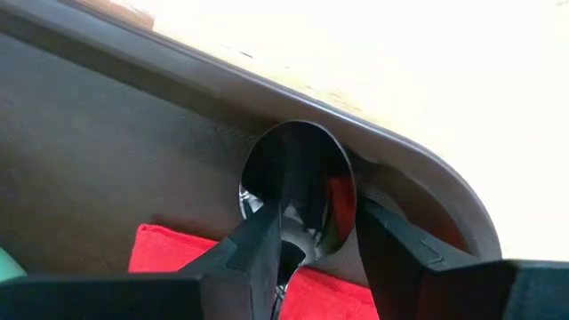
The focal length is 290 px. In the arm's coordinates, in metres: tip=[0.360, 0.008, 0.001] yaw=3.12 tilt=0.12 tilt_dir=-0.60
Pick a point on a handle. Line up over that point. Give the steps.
Handle: pixel (286, 233)
Spot straight below the gripper: (319, 211)
Offset right in the image ≈ -0.012 m
Offset up in the image ≈ -0.003 m
Image right, in the arm's axes = (cos(yaw), sin(yaw)) = (cos(3.12), sin(3.12)) = (-1.000, 0.022)
Image up, in the arm's axes = (-sin(yaw), cos(yaw)) = (-0.022, -1.000)
Move = offset right × image right + offset up × image up = -0.012 × (-1.000, 0.022) + (-0.003) × (-0.022, -1.000) = (0.012, 0.003) m
Target = tip + move = (0.360, 0.008) + (0.012, 0.003) = (0.372, 0.011) m
Length of the move = √(0.012² + 0.003²) = 0.012 m
Already lined up (within 0.02 m)? 0.012 < 0.02, so yes
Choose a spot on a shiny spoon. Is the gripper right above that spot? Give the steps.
Shiny spoon: pixel (298, 181)
Spot straight below the gripper: (319, 211)
Offset right in the image ≈ -0.007 m
Offset up in the image ≈ 0.015 m
Image right, in the arm's axes = (cos(yaw), sin(yaw)) = (cos(3.12), sin(3.12)) = (-1.000, 0.022)
Image up, in the arm's axes = (-sin(yaw), cos(yaw)) = (-0.022, -1.000)
Move = offset right × image right + offset up × image up = -0.007 × (-1.000, 0.022) + 0.015 × (-0.022, -1.000) = (0.007, -0.015) m
Target = tip + move = (0.360, 0.008) + (0.007, -0.015) = (0.367, -0.007) m
Length of the move = √(0.007² + (-0.015)²) = 0.017 m
Lined up (within 0.02 m)? 0.017 < 0.02, so yes
